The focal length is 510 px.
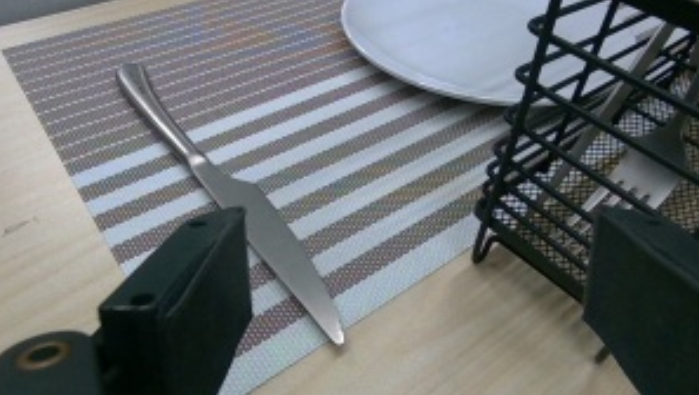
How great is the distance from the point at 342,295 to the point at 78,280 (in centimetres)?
10.9

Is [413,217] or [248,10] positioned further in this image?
[248,10]

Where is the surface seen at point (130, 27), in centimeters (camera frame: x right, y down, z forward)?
(-15.4, -12.0, 37.1)

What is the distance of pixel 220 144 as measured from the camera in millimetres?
279

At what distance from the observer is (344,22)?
34.3 cm

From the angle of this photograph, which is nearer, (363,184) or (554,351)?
(554,351)

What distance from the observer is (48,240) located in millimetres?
231

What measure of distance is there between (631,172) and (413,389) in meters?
0.120

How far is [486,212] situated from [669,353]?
4.95 inches

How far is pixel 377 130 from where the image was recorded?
289 millimetres

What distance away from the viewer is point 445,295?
0.695ft

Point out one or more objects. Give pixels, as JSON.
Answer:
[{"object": "black wire basket", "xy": [693, 76]}, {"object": "table knife", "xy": [238, 198]}]

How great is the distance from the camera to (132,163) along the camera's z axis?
0.268m

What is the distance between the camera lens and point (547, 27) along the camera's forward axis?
0.462 ft

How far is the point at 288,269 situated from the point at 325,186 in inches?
2.25

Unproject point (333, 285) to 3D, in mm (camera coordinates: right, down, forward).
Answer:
(-7, 37, 215)

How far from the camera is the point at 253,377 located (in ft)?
0.612

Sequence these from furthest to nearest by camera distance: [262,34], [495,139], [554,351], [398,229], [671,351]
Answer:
[262,34]
[495,139]
[398,229]
[554,351]
[671,351]
